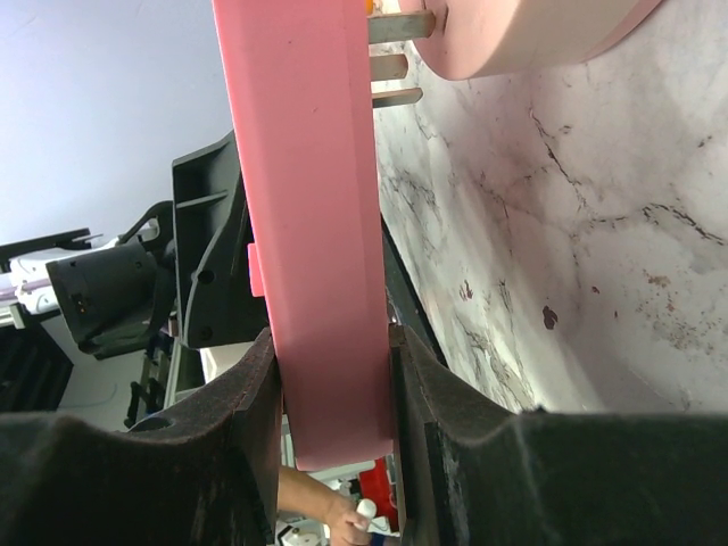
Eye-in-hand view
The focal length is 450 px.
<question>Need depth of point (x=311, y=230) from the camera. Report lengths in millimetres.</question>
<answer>The range from the camera to point (x=311, y=230) is 97 millimetres.</answer>
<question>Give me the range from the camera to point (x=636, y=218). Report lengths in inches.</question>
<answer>In this image, the depth of point (x=636, y=218) is roughly 3.7 inches.</answer>
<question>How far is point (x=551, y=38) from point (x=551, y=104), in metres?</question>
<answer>distance from point (x=551, y=38) to point (x=551, y=104) is roughly 0.039 metres</answer>
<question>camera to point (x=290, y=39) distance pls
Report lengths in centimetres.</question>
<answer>The estimated depth of point (x=290, y=39) from the camera is 8.3 centimetres.</answer>
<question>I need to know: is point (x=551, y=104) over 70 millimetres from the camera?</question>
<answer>yes</answer>
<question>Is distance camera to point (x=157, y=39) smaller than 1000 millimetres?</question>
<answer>yes</answer>
